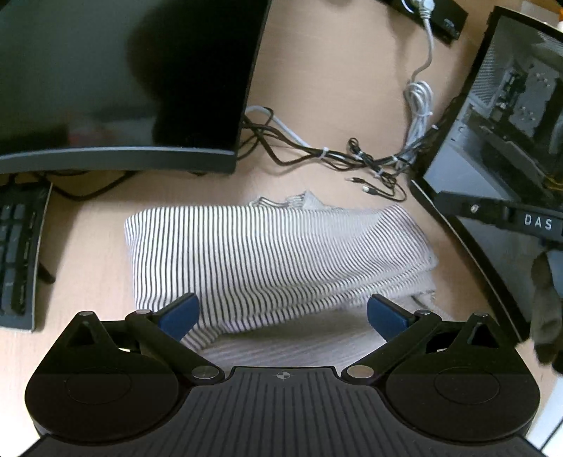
- How far away does pixel [480, 128] sit from the point where this was shot? Answer in mm. No need to be exact. Reply in plain English.
- I'd estimate 317 millimeters.
- closer one? pixel [490, 104] / pixel [216, 354]
Reply in plain English.
- That's pixel [216, 354].
- Depth reading at pixel [118, 431]? Answer in mm. No need to be exact. Reply in plain English.
- Approximately 35 millimeters.
- camera to pixel [489, 204] distance pls
Answer in mm. No need to be exact. Reply in plain English.
- Estimated at 141 millimeters.
